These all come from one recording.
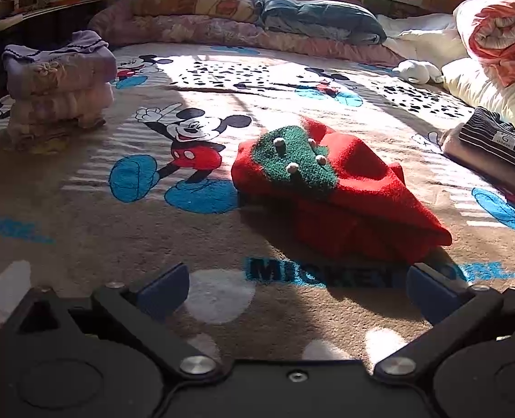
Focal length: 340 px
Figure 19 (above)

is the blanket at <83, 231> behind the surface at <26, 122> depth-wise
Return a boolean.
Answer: False
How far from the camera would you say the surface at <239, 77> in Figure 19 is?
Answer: ~92.8 centimeters
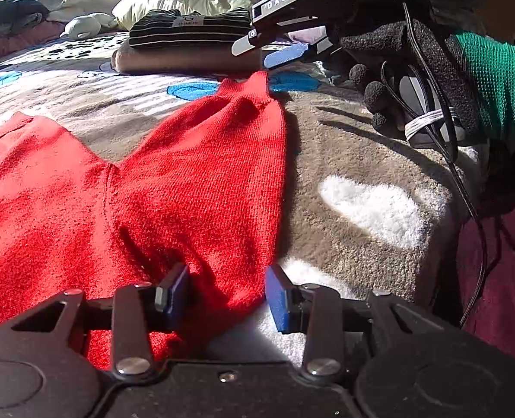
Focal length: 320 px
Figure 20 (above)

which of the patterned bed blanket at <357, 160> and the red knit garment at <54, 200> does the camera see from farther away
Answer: The patterned bed blanket
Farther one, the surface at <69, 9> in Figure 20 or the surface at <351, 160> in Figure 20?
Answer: The surface at <69, 9> in Figure 20
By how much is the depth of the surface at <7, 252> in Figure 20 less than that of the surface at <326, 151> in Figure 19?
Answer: 28.0 centimeters
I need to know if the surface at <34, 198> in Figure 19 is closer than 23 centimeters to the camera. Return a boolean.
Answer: False
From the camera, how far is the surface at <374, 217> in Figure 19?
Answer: ~36.6 centimeters
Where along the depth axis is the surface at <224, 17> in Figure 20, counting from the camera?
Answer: ~42.9 centimeters
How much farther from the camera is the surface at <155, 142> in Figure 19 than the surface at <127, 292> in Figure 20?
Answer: 46.3 centimeters
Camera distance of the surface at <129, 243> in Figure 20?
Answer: ~15.7 centimeters
